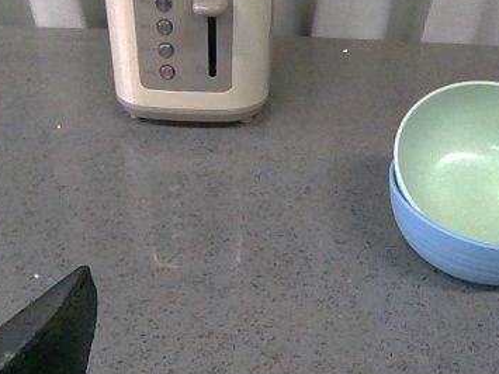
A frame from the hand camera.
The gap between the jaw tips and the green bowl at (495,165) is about three hundred sixty-seven millimetres.
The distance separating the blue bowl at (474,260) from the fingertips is two hundred sixty-four millimetres.
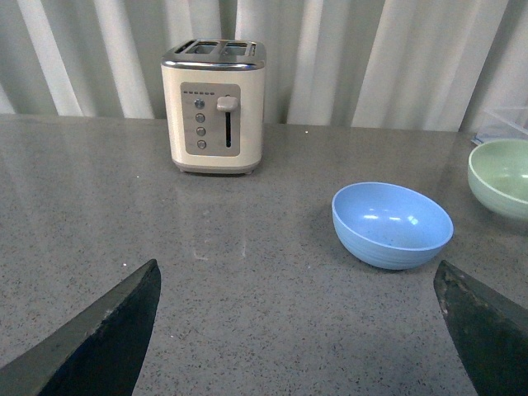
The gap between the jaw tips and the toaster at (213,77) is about four hundred millimetres.
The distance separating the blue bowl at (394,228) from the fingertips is three hundred fifty-seven millimetres.
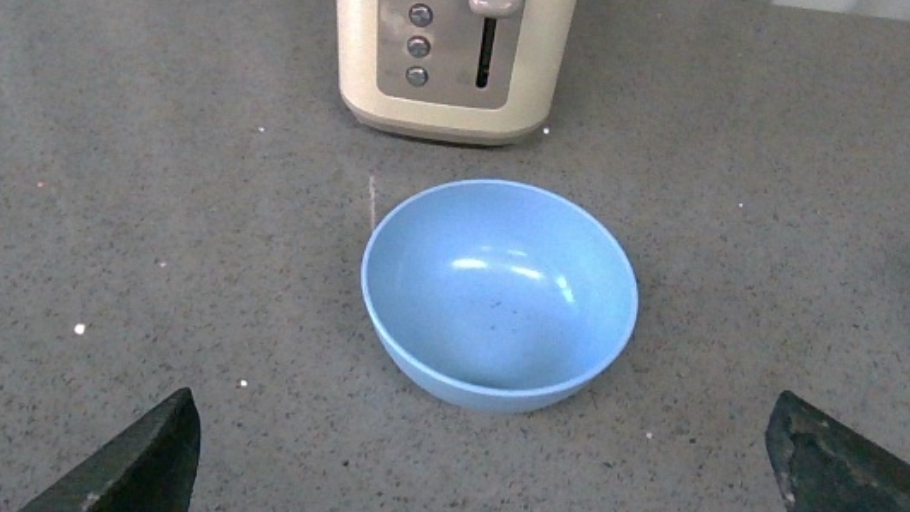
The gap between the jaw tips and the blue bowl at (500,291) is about two hundred eighty-eight millimetres.
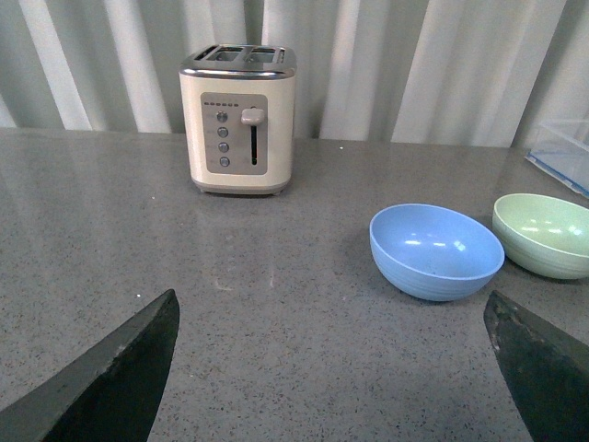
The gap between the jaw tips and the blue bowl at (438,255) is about three hundred fifty-seven millimetres.
